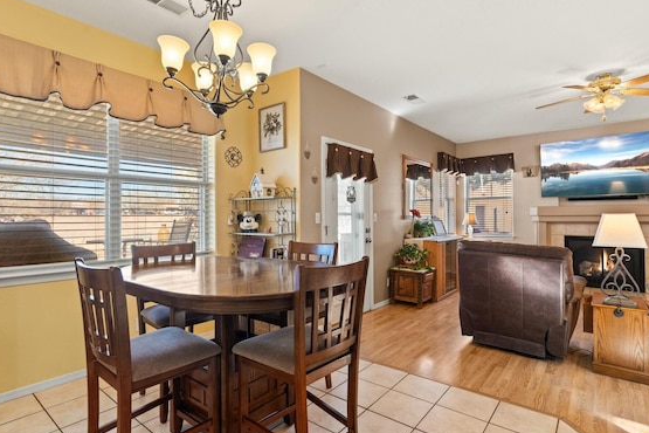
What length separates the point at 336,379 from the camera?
8.68 feet

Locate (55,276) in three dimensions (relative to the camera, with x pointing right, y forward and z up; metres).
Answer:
(-2.01, 2.64, -0.45)

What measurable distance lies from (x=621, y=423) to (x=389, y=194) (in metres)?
3.42

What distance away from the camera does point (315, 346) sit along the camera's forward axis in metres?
1.49

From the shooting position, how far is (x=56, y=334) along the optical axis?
8.60 feet

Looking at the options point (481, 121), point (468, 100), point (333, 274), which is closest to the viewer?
point (333, 274)

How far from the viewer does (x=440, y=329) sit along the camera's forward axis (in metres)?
3.80

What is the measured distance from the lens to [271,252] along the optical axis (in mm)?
3670

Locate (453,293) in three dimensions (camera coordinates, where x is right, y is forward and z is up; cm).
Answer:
(202, 551, -120)

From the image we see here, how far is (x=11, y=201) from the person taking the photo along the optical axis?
2.49m

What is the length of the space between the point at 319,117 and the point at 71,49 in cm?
222

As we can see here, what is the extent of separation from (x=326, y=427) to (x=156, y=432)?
3.21 feet

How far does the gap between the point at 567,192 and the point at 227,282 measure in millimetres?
6407

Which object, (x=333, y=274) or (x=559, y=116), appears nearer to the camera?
(x=333, y=274)

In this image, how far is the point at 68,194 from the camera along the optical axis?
2747 mm

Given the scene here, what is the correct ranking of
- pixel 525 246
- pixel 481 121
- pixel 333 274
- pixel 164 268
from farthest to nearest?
pixel 481 121 > pixel 525 246 > pixel 164 268 > pixel 333 274

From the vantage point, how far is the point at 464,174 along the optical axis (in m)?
7.05

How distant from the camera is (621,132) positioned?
5687mm

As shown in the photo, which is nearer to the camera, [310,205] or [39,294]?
[39,294]

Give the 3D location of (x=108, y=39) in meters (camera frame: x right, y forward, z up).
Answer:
(-1.77, 2.91, 1.45)

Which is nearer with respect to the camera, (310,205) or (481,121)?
(310,205)

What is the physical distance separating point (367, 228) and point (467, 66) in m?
2.12

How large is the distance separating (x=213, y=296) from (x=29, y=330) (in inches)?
79.5
